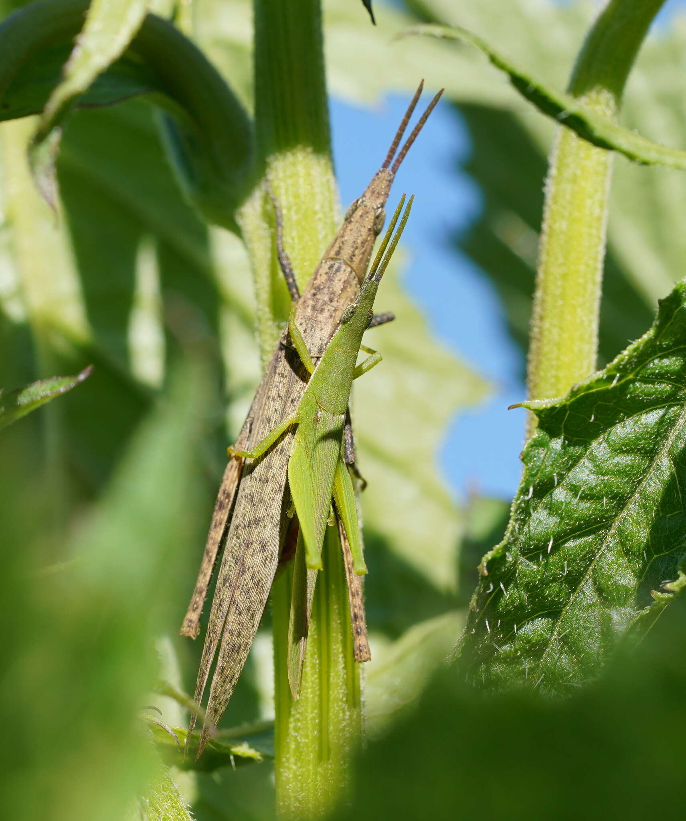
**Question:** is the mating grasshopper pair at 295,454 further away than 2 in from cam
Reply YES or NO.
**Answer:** YES

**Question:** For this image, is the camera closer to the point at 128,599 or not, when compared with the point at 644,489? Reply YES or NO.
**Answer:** YES

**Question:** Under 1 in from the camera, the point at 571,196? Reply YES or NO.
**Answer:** NO

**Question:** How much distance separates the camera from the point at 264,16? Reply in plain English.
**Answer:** Its depth is about 3.1 in.

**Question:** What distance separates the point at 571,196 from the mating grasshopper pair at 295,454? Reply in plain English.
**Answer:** Just about 1.0 in.

